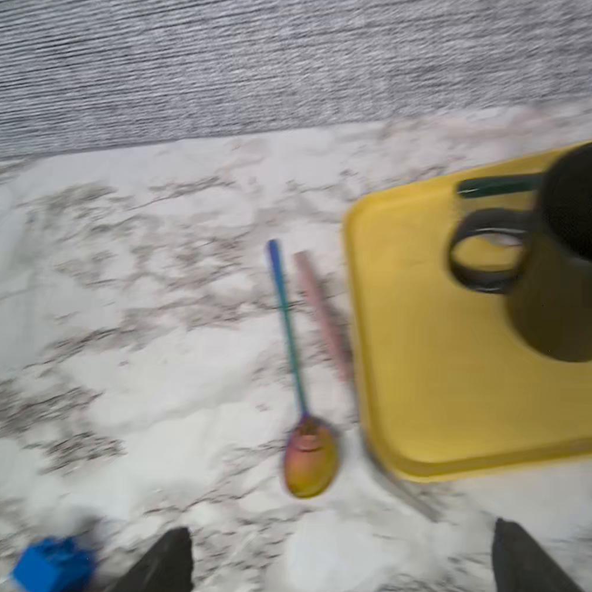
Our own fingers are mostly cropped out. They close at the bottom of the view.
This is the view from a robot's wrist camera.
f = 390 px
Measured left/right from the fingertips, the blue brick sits 17.6 cm to the left.
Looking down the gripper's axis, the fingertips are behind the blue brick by 9.1 cm.
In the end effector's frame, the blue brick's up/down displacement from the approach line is 14.2 cm down.
